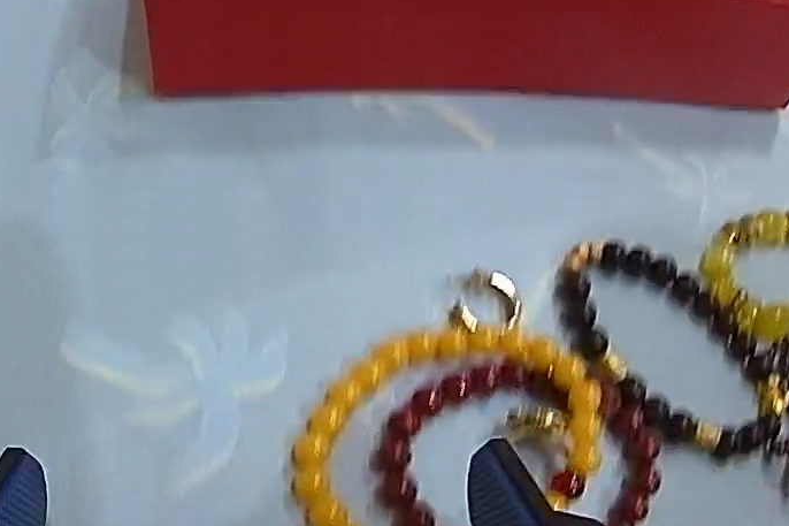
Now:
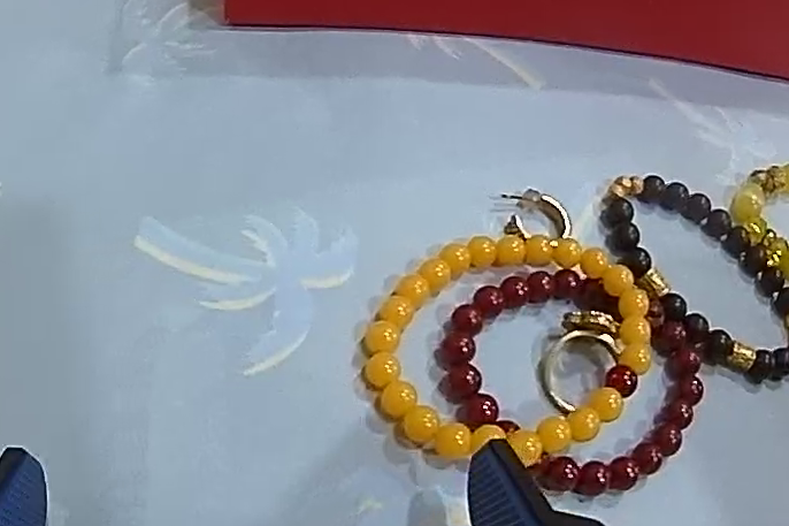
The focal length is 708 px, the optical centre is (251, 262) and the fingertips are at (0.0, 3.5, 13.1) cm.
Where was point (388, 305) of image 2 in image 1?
[319, 412]
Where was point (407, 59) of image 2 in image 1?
[350, 123]
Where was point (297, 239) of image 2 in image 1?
[226, 342]
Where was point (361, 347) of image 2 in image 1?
[291, 459]
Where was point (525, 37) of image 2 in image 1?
[478, 88]
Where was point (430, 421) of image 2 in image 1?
out of view
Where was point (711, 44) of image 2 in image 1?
[681, 80]
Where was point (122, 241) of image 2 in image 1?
[48, 349]
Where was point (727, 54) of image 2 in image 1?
[699, 90]
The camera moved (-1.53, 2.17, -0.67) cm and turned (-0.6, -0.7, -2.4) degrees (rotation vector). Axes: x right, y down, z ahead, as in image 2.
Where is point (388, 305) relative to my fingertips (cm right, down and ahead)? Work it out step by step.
In image 1: (319, 412)
Lens distortion: small
Corrected for the turn = (319, 412) rotated by (0.6, 0.7, 2.4) degrees = (321, 407)
Shift in y = 407 − 305 = 102 px
Pixels from centre = 407 − 262 = 145 px
Depth = (focal length × move down − pixels from centre × move ahead) ÷ shift = (708 × 2.17 − 145 × (-0.67)) ÷ 102 = (1536.36 − (-97.15)) ÷ 102 = 1633.51 ÷ 102 = 16.0 cm
Right of the camera = (x − centre x) × depth ÷ focal length = (388 − 251) × 16.0 ÷ 708 = 3.1 cm
Down from the camera = (y − centre y) × depth ÷ focal length = (305 − 262) × 16.0 ÷ 708 = 1.0 cm
From the fingertips = (right, down, depth) − fingertips = (3.1, 1.0, 16.0) − (0.0, 3.5, 13.1) = (3.1, -2.5, 2.9) cm
Between the fingers? no
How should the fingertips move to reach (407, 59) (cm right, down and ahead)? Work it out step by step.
In image 1: (350, 123)
Lens distortion: too large to triangulate
Estimated depth ≈ 20.5 cm
Right of the camera ≈ 4.7 cm
Down from the camera ≈ -6.2 cm
From the fingertips = (right, down, depth) − fingertips = (4.7, -6.2, 20.5) − (0.0, 3.5, 13.1) = (4.7, -9.7, 7.4) cm
Between the fingers? no
